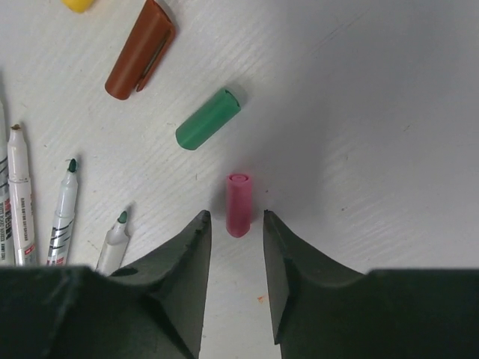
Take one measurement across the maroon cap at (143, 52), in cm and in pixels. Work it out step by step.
Physical size ≈ 1.5 cm
Edge pixels: (125, 44), (160, 61)
Size in pixels = √((160 - 125)² + (61 - 44)²) = 39 px
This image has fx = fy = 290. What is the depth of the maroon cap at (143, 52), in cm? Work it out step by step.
Distance = focal length · physical size / size in pixels = 290 · 1.5 / 39 = 11.2 cm
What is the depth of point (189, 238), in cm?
10.2
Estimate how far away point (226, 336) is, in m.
0.197
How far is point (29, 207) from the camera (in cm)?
16.6
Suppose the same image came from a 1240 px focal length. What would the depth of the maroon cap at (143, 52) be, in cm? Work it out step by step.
Distance = focal length · physical size / size in pixels = 1240 · 1.5 / 39 = 47.7 cm
